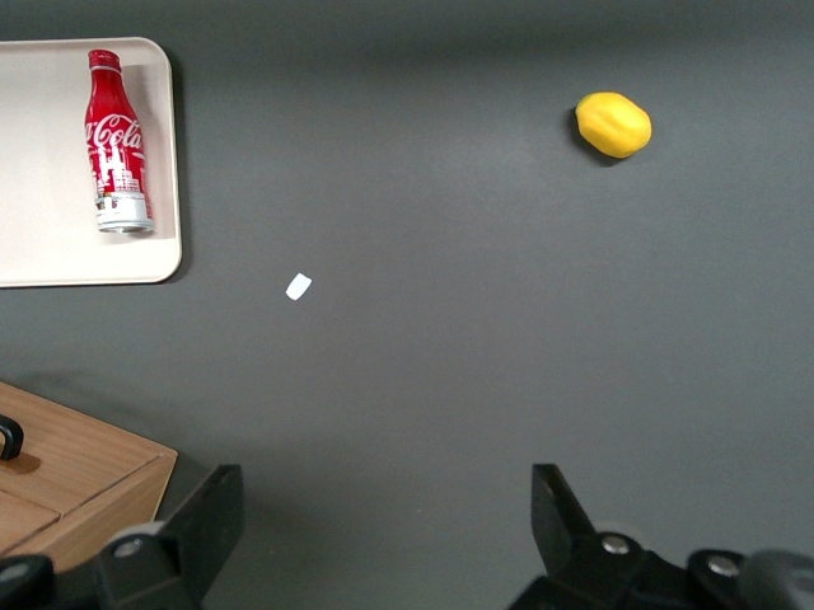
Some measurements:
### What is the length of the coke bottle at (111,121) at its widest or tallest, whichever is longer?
About 7 in.

